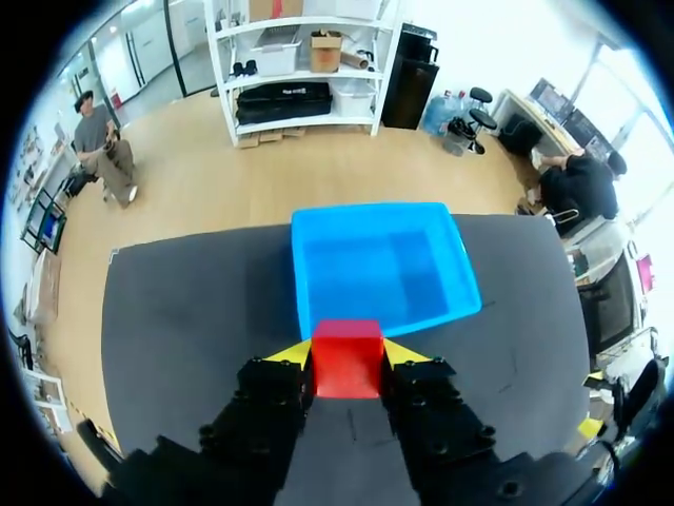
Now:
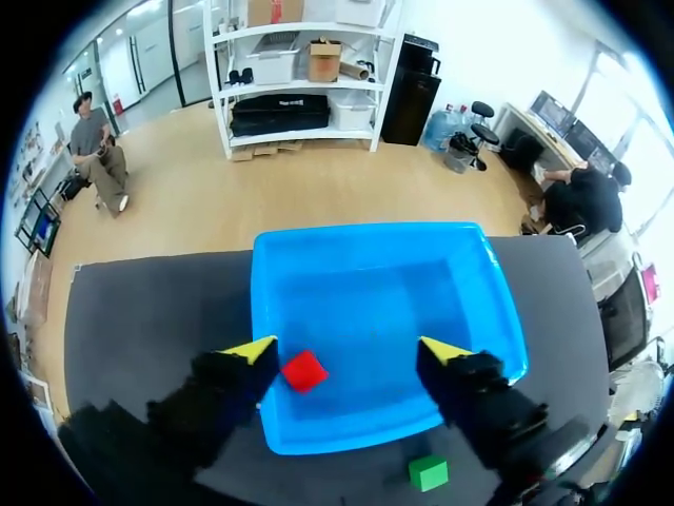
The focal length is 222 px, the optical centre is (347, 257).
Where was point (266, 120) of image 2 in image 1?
[271, 109]
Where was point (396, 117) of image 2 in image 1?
[396, 103]
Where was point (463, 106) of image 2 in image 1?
[462, 92]
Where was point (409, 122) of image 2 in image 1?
[408, 108]
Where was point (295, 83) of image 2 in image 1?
[298, 74]
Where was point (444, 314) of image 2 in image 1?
[422, 271]
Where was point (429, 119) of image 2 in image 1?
[427, 104]
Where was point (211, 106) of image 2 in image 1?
[213, 96]
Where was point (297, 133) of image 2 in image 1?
[301, 120]
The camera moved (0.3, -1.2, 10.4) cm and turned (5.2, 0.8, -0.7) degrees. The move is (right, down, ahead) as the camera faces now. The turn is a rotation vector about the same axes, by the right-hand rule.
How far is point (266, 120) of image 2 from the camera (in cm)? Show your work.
Match in image 1: (271, 109)
Lens distortion: too large to triangulate
Depth ≈ 120.8 cm
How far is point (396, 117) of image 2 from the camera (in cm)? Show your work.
Match in image 1: (396, 103)
Lens distortion: too large to triangulate
Depth ≈ 141.8 cm
